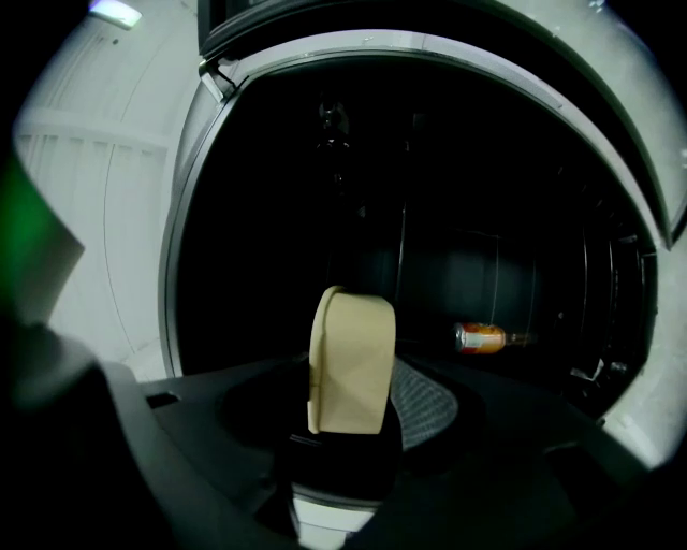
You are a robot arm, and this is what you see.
**Report the point-to-point distance between pixel (x=391, y=312) and pixel (x=229, y=375).
Options: 162 mm | 93 mm | 492 mm | 282 mm**
93 mm

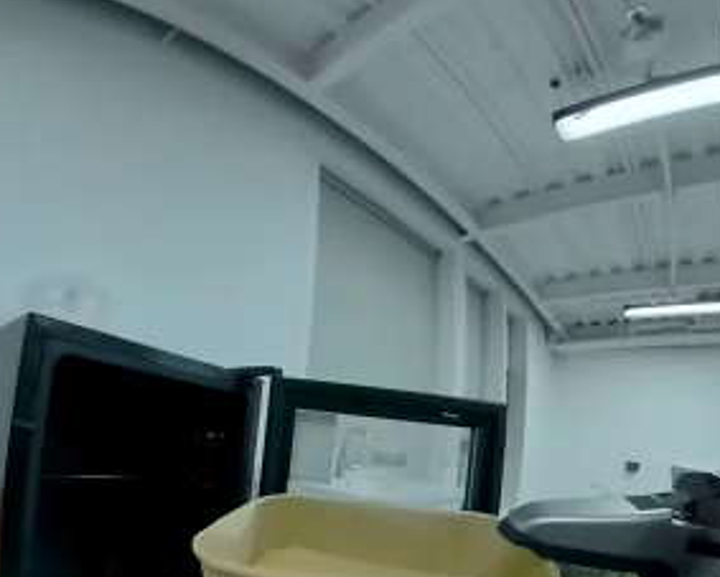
**Report the point-to-point distance between pixel (x=209, y=446) and pixel (x=118, y=59).
Options: 3409 mm | 838 mm | 1690 mm | 415 mm**
1690 mm

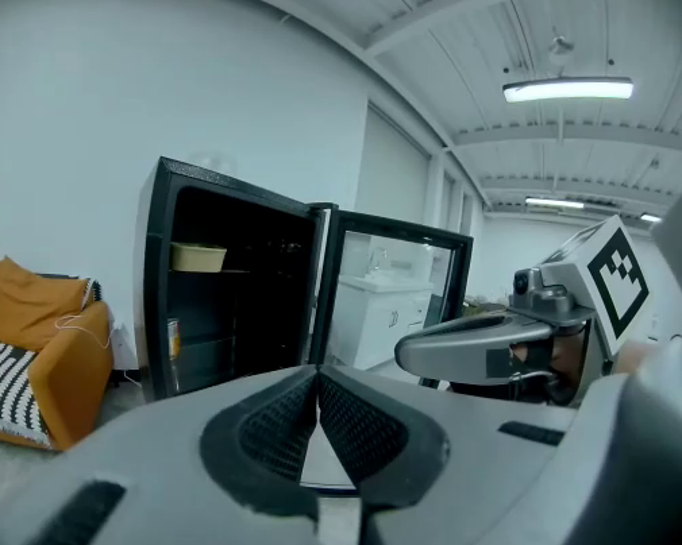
**Report the point-to-point distance between pixel (x=320, y=336) and pixel (x=370, y=109).
Options: 2328 mm | 5737 mm | 1483 mm | 3654 mm**
2328 mm

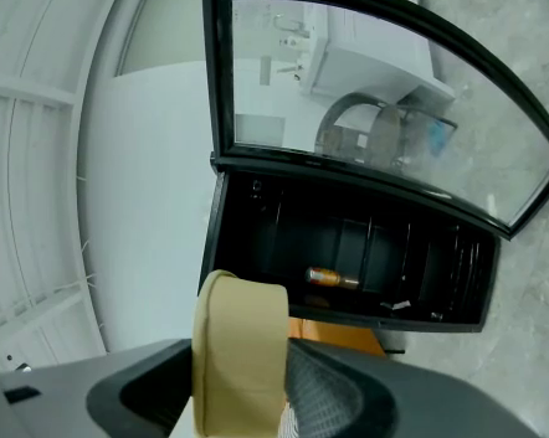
**Report the point-to-point distance between pixel (x=311, y=323) and pixel (x=169, y=284).
Options: 1190 mm | 1966 mm**
1190 mm

